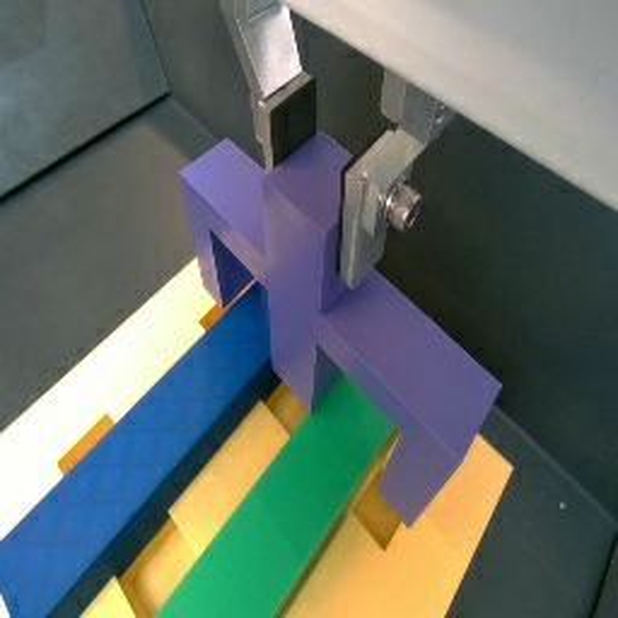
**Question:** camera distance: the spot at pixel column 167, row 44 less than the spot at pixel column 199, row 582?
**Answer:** no

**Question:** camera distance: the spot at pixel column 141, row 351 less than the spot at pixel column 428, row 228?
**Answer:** yes

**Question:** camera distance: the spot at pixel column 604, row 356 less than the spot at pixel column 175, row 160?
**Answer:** yes

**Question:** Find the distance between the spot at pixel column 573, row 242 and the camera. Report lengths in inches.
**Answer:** 8.9 in

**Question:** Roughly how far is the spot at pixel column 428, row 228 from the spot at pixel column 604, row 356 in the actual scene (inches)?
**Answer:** 5.0 in

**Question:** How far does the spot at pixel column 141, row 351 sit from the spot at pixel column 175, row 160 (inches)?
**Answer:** 8.6 in

